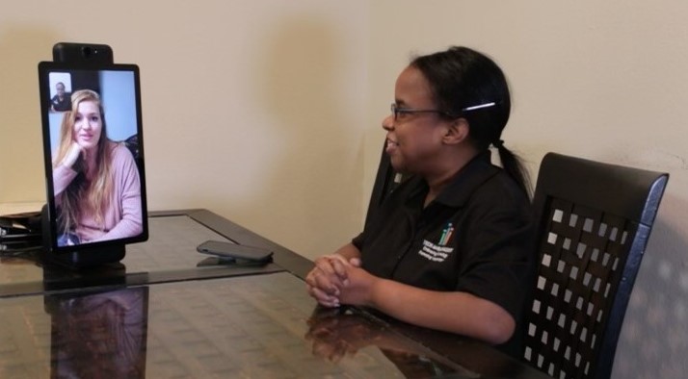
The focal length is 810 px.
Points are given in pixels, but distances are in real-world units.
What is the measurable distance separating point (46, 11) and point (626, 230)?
4.91 ft

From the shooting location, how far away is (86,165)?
1359 mm

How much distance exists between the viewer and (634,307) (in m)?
1.54

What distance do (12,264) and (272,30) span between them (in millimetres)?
1069

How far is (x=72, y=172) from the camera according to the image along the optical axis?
4.42 ft

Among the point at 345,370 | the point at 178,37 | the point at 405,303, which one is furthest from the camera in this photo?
the point at 178,37

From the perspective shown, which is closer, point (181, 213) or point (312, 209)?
point (181, 213)

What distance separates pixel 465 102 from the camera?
1.35 m

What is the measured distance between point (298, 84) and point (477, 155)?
3.39ft

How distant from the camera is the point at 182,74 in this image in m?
2.17

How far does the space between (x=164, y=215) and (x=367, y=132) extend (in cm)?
75

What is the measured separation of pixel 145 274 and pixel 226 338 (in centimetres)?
39

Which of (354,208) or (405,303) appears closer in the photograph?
(405,303)

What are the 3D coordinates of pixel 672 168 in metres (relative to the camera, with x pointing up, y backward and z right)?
(0.04, -1.43, 0.58)

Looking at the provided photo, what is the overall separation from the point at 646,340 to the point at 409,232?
0.51 meters

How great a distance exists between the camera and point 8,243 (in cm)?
160

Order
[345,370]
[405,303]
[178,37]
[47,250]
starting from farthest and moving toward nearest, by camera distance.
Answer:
[178,37]
[47,250]
[405,303]
[345,370]

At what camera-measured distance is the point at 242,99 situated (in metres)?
2.26

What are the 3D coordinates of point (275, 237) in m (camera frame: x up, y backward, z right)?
(-0.14, -2.40, -0.21)

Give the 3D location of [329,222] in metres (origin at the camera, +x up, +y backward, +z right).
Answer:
(-0.10, -2.47, -0.05)

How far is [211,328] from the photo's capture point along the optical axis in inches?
43.5

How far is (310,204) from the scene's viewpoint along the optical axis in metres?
2.43

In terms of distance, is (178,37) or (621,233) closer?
(621,233)
